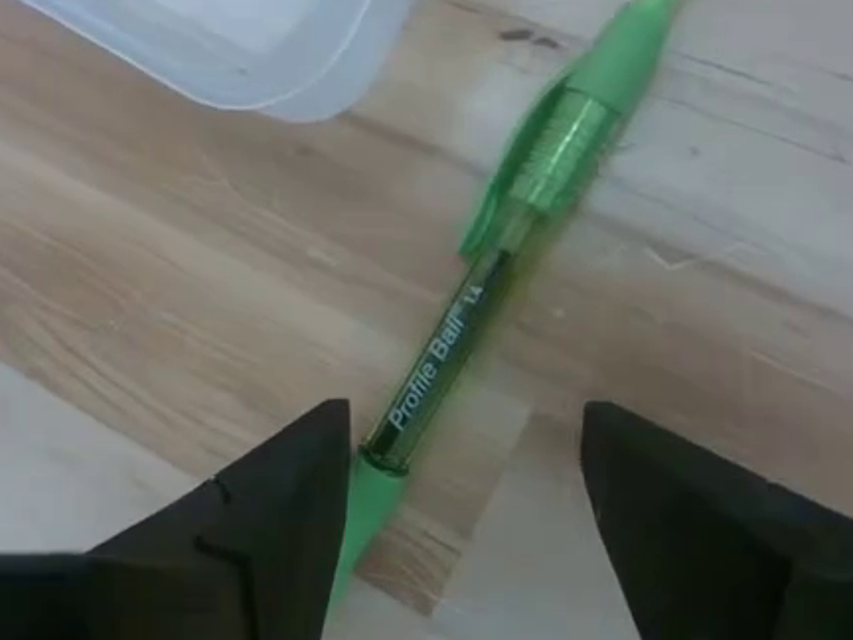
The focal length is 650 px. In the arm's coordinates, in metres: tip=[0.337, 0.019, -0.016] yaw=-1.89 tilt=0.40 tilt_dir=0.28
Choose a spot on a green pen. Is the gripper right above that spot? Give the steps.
Green pen: pixel (581, 111)
Going straight down, the gripper lands at: (474, 423)
Offset right in the picture ≈ 0.018 m
Offset up in the picture ≈ 0.051 m
Picture right, in the arm's axes = (cos(yaw), sin(yaw)) = (cos(-1.89), sin(-1.89)) = (-0.314, -0.949)
Picture up, in the arm's axes = (-sin(yaw), cos(yaw)) = (0.949, -0.314)
Move = offset right × picture right + offset up × picture up = 0.018 × (-0.314, -0.949) + 0.051 × (0.949, -0.314) = (0.043, -0.033) m
New position = tip + move = (0.337, 0.019) + (0.043, -0.033) = (0.380, -0.014) m
Distance to move = √(0.043² + (-0.033)²) = 0.054 m
Lined up (within 0.02 m)? 0.054 ≥ 0.02, so no
